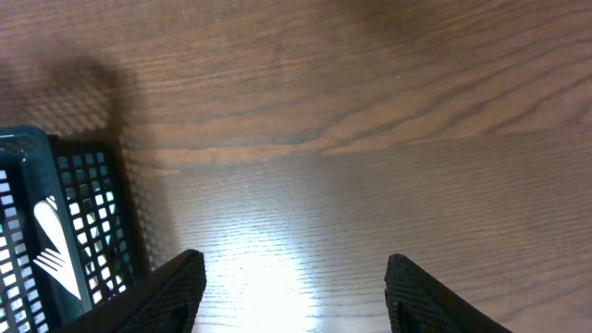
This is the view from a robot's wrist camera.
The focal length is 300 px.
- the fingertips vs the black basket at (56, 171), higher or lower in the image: Lower.
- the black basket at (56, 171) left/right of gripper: Left.
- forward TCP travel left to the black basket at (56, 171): 12.0 centimetres.
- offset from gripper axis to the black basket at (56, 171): 17.1 centimetres left, 2.2 centimetres down.
